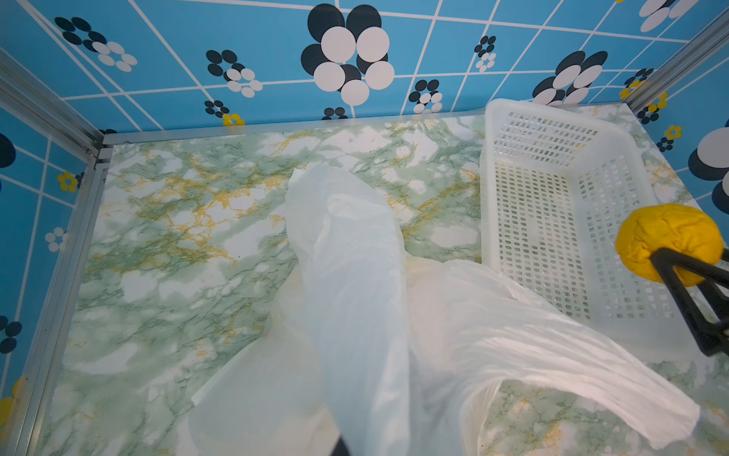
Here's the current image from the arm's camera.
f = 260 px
**Tell me how far into the scene the surface at column 417, row 204 sits, measured from the camera.**
454 mm

**Along the viewing direction, how far away is the surface at column 199, row 49?**
373 mm

**Where along the depth axis is the surface at column 268, row 49, counting from the camera?**
393 mm

**Given the surface at column 249, row 93 and the surface at column 115, row 276, return the one closer to the camera.**
the surface at column 115, row 276

**What's the depth of the surface at column 471, row 225 in this frame?**
451 mm

**what is distance of the surface at column 653, row 116 to the camera**
630 mm

